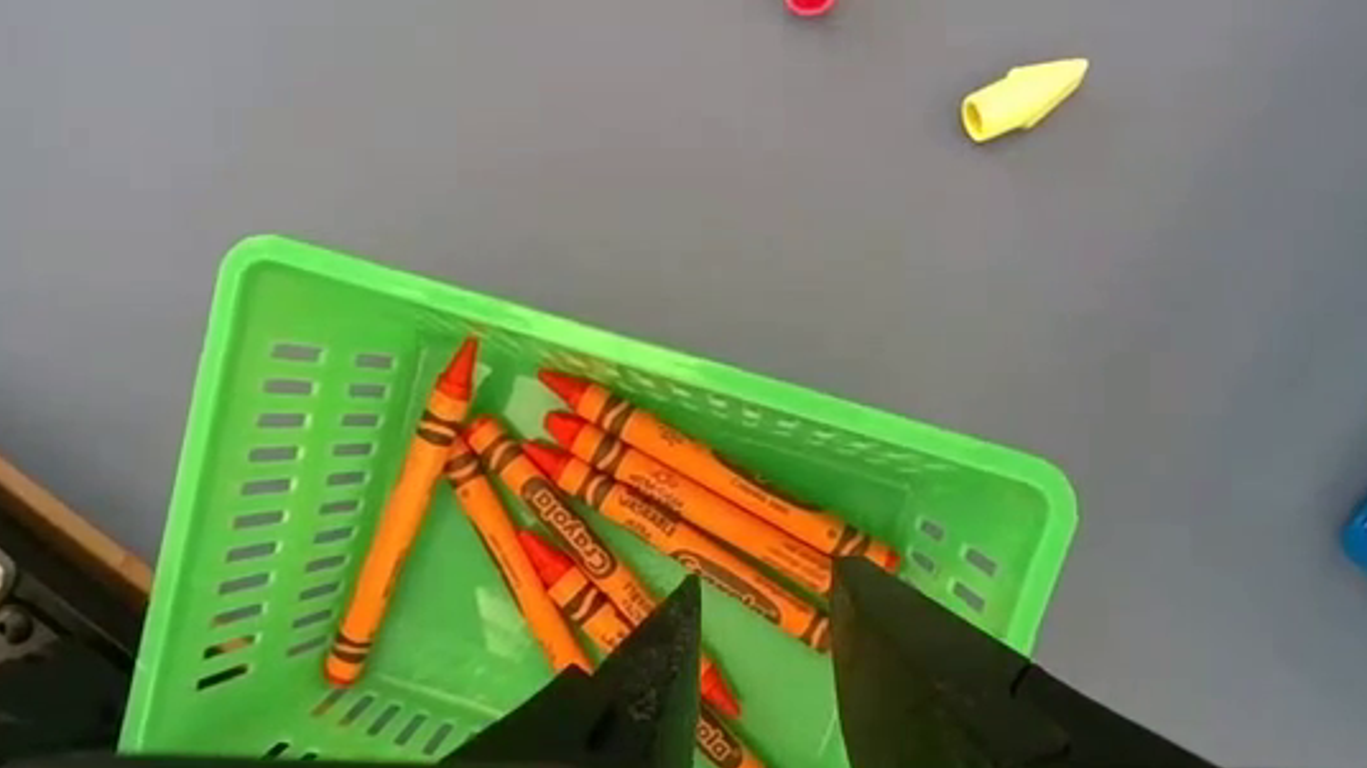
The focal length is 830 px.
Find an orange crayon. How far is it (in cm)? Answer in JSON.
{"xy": [600, 406], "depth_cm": 18.8}
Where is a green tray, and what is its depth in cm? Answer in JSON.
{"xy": [335, 330], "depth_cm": 17.1}
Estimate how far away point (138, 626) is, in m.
0.207
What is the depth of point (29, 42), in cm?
20.9
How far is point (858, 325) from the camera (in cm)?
19.2
